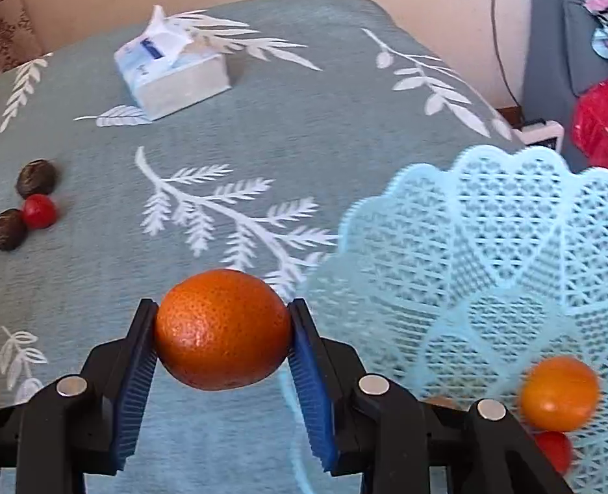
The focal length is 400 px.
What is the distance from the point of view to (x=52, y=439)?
5.6 cm

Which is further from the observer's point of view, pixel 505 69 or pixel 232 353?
pixel 505 69

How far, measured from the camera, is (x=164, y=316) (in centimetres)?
10.4

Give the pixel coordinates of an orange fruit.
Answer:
(560, 392)

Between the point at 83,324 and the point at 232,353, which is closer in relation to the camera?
the point at 232,353

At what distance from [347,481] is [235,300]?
8.8cm

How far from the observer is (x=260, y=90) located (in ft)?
1.209

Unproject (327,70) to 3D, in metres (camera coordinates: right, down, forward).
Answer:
(0.029, -0.179, 0.383)

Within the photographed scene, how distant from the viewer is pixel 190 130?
337 mm

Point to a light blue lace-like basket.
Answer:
(548,240)

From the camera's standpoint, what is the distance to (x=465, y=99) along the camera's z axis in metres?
0.324

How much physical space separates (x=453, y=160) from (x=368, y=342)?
159 millimetres

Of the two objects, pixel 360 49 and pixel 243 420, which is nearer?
pixel 243 420

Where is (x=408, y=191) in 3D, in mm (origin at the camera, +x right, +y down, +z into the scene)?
(55, -28, 204)

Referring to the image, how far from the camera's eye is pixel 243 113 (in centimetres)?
34.6

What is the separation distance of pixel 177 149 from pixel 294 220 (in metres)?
0.132

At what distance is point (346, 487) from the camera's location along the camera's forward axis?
13.0 cm

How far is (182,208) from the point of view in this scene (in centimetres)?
27.8

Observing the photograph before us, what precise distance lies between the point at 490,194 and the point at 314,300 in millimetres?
120
